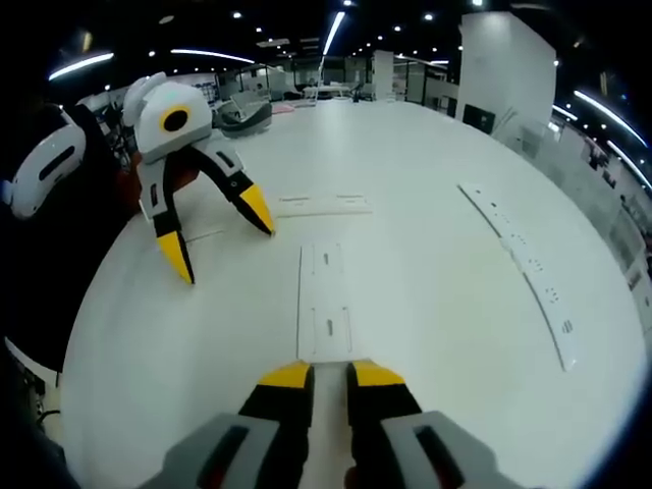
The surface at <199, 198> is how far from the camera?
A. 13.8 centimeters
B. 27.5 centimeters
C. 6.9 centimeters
B.
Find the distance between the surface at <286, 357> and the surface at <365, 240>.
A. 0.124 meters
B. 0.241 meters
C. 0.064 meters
A.
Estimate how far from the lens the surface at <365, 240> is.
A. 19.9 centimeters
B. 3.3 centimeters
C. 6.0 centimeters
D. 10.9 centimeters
A.
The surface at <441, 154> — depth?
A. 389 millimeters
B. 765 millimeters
A.
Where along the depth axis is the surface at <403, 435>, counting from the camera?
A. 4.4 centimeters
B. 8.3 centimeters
A.
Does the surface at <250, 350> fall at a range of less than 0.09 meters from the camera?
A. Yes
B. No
B.
